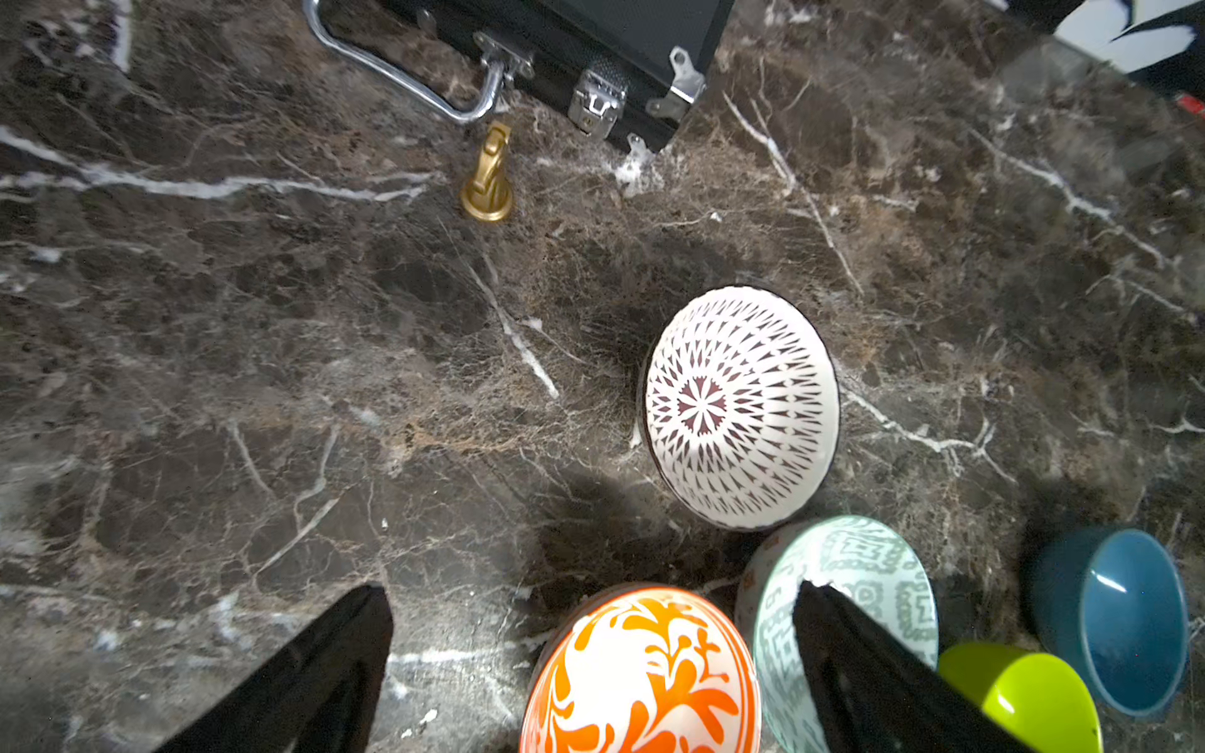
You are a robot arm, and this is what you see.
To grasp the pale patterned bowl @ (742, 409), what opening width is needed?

10.2 centimeters

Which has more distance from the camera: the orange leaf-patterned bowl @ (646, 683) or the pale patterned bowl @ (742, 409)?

the pale patterned bowl

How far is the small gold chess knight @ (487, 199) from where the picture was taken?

22.0 centimeters

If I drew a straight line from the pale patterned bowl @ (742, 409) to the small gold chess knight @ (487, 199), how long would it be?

17.5 centimeters

